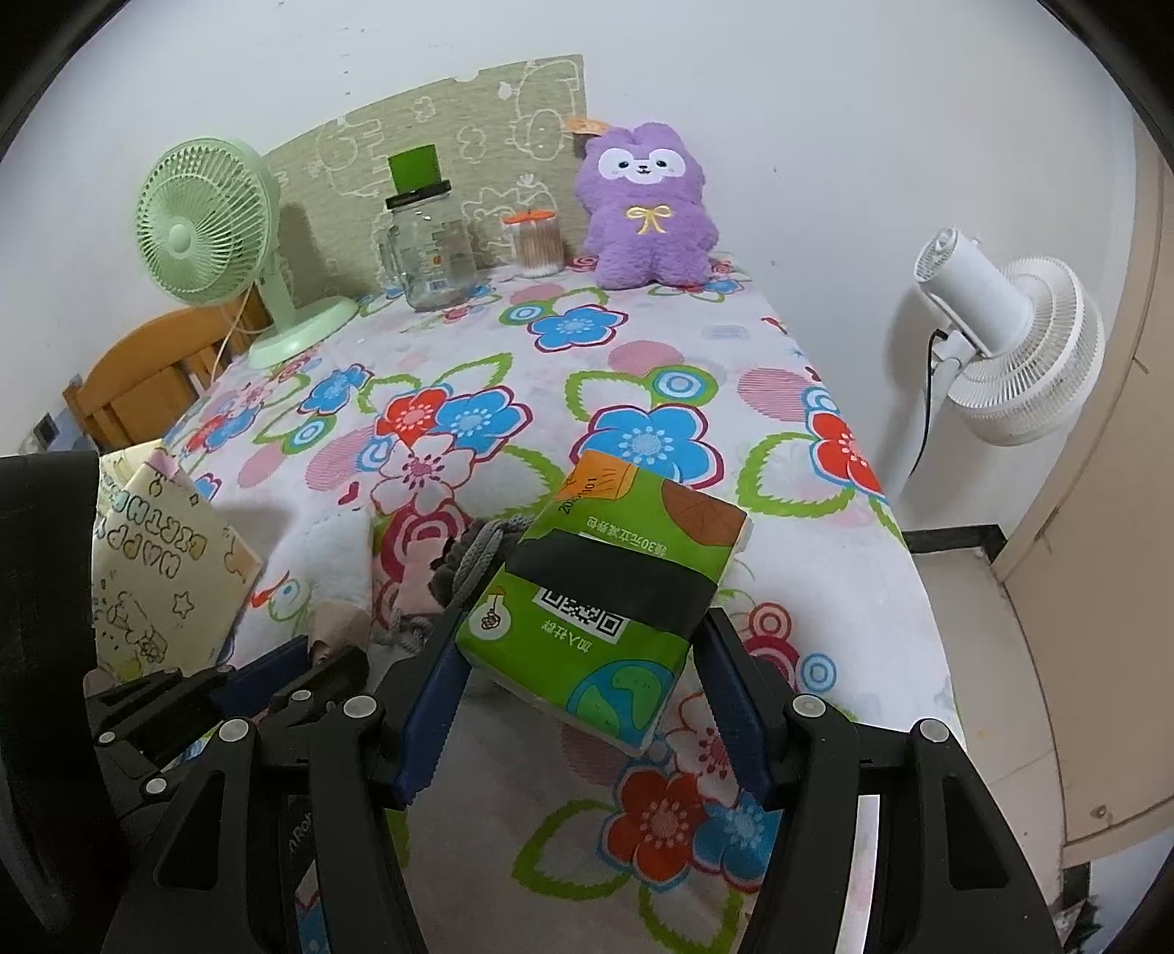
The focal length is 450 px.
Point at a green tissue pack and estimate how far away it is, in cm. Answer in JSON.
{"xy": [585, 624], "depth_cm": 10.3}
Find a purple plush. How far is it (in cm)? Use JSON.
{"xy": [637, 183], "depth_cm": 36.4}
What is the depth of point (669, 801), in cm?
12.1
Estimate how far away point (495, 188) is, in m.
0.464
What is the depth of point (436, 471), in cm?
24.8
